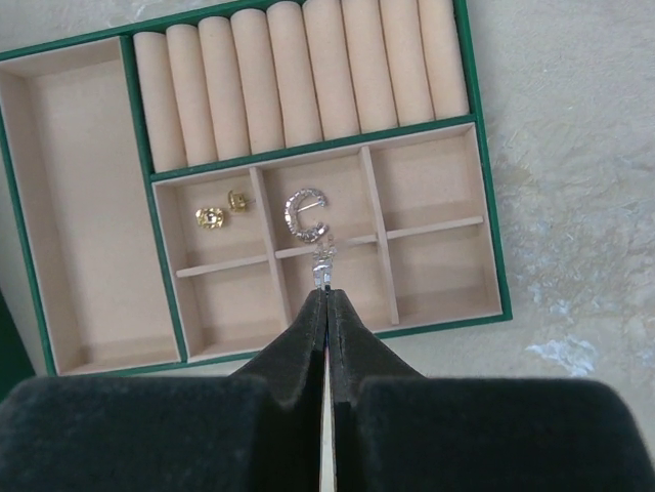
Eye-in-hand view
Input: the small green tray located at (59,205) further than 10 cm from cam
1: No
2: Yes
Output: 2
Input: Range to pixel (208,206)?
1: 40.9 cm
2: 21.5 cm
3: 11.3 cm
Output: 2
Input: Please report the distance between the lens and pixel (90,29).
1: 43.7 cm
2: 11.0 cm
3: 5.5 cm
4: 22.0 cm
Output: 4
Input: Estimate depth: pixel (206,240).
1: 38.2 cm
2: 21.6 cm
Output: 2
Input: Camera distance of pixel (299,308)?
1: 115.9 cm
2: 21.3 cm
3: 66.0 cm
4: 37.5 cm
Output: 2
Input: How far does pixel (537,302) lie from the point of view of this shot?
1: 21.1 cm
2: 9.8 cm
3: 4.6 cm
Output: 1
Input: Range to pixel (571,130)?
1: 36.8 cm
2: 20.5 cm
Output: 2
